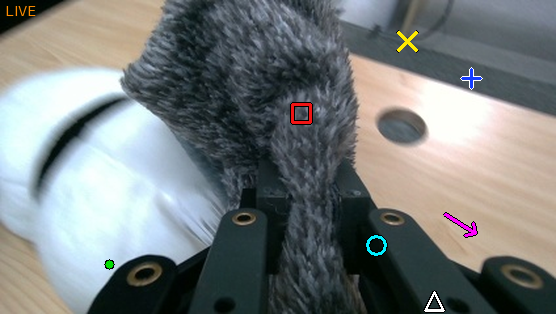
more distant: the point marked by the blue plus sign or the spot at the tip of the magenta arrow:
The point marked by the blue plus sign
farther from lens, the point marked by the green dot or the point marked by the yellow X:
The point marked by the yellow X
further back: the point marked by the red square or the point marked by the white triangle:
The point marked by the red square
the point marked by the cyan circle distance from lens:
0.065 meters
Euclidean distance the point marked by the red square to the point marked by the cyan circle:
0.039 meters
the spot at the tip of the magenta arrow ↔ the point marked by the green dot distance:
0.259 meters
